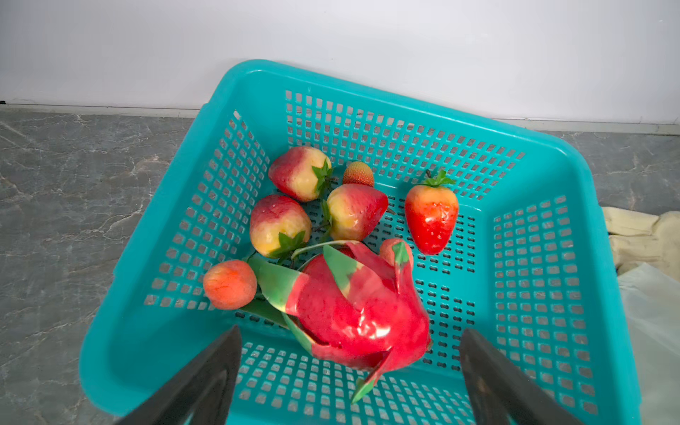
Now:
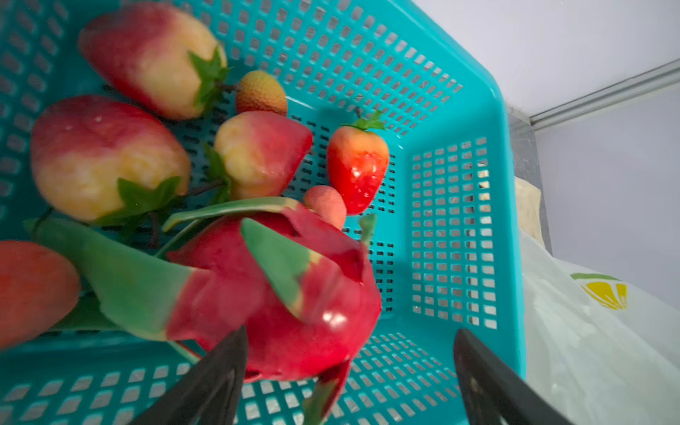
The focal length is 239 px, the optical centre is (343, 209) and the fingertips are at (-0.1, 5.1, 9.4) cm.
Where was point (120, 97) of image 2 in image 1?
[282, 194]
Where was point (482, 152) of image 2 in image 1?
[562, 210]
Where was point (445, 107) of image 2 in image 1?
[514, 172]
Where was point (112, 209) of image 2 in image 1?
[275, 248]
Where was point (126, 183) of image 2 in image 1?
[282, 235]
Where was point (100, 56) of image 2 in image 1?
[276, 177]
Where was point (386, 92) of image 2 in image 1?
[449, 168]
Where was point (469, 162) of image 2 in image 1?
[550, 221]
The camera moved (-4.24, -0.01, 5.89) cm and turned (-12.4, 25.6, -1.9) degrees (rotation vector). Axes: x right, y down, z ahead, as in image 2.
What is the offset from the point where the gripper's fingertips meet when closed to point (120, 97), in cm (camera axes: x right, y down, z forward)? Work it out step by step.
Same point in image 1: (282, 194)
Lens distortion: small, but non-square pixels can throw off triangulation
Estimated depth ≈ 15.5 cm
Right of the camera ≈ -14.6 cm
Down from the camera ≈ -6.8 cm
From the fingertips = (right, down, depth) - fingertips = (-14.6, -6.8, 15.5) - (-0.1, 5.1, 9.4) = (-14.5, -11.9, 6.1) cm
Between the fingers? no
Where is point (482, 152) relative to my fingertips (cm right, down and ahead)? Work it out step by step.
Same point in image 1: (562, 210)
Lens distortion: small
Corrected for the turn = (562, 210) rotated by (12.4, -25.6, 1.9) degrees = (418, 167)
Shift in x = 418 - 482 = -64 px
Pixels from centre = 418 - 343 = 75 px
Depth = (focal length × move right - pixels from centre × move ahead) / shift = (239 × (-4.24) - 75 × 5.89) / (-64) = (-1013.36 - 441.75) / (-64) = -1455.11 / (-64) = 22.7 cm
Right of the camera ≈ 13.1 cm
Down from the camera ≈ -5.1 cm
From the fingertips = (right, down, depth) - fingertips = (13.1, -5.1, 22.7) - (-0.1, 5.1, 9.4) = (13.2, -10.2, 13.3) cm
Between the fingers? no
